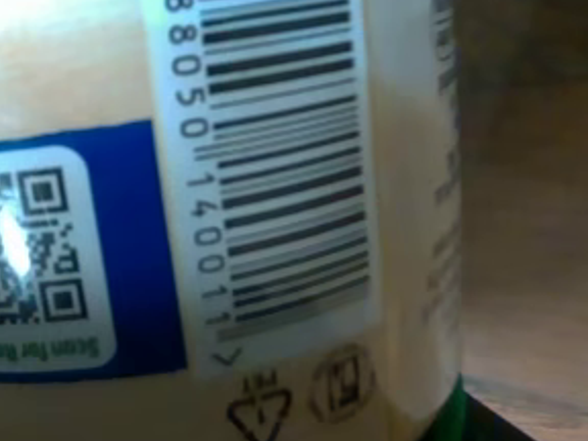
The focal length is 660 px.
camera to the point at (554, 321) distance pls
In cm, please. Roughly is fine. 12cm
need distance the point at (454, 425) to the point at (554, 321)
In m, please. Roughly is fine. 0.05m
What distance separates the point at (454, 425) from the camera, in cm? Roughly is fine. 8cm
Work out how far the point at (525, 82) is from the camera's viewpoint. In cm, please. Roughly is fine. 10cm
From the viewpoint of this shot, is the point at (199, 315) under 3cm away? no
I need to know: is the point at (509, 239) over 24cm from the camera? no
